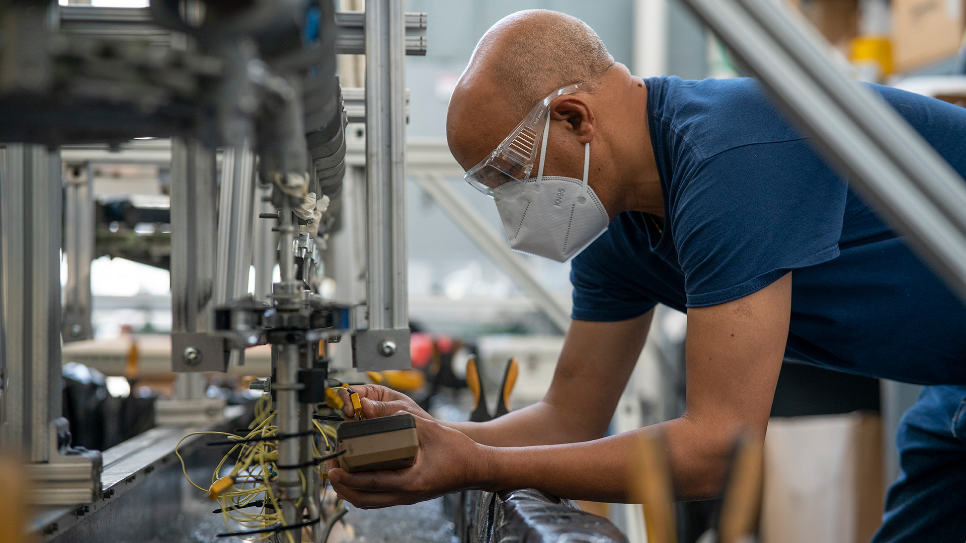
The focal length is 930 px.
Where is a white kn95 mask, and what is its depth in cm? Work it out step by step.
Pixel: (552, 211)
Opposite edges: (499, 213), (606, 209)
Apparent size = √((606 - 499)² + (213 - 209)²) = 107 px
Real size ≈ 11.1 cm
Distance from the camera = focal length × real size / apparent size = 930 × 11.1 / 107 = 96.5 cm
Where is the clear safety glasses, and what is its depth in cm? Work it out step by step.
Pixel: (518, 151)
Opposite edges: (482, 192), (576, 83)
Apparent size = √((576 - 482)² + (192 - 83)²) = 144 px
Real size ≈ 14.2 cm
Distance from the camera = focal length × real size / apparent size = 930 × 14.2 / 144 = 91.7 cm
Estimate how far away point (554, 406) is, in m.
1.08
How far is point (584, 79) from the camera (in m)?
0.92
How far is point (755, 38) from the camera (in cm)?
55.6
